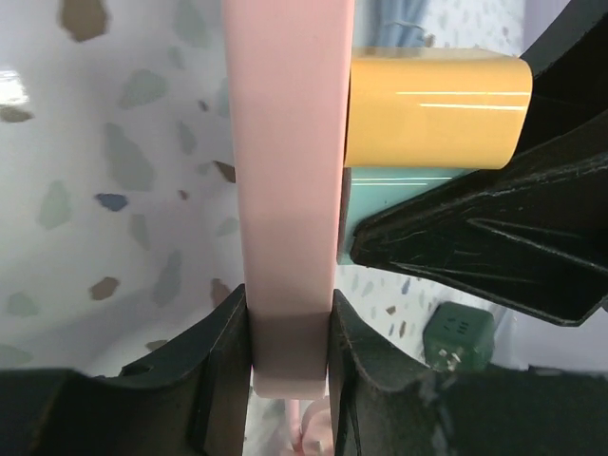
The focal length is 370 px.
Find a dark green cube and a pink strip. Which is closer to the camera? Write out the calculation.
Dark green cube: at (459, 332), depth ≈ 36.5 cm
Pink strip: at (288, 47), depth ≈ 7.7 cm
Compare the depths: 7.7 < 36.5
Closer: pink strip
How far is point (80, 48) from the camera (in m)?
0.12
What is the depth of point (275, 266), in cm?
10.7
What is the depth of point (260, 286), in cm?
11.1
